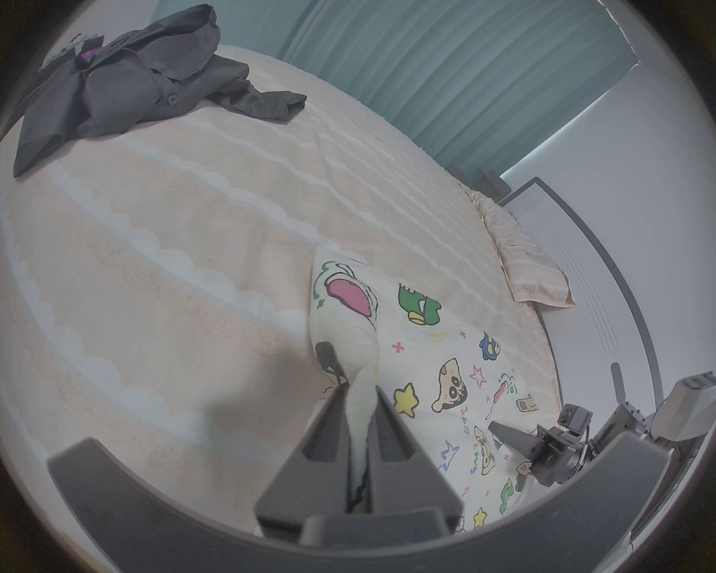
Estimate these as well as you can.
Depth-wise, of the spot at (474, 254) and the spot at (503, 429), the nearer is the spot at (503, 429).
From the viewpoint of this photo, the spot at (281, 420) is 89 mm away.
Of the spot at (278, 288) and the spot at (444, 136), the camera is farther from the spot at (444, 136).
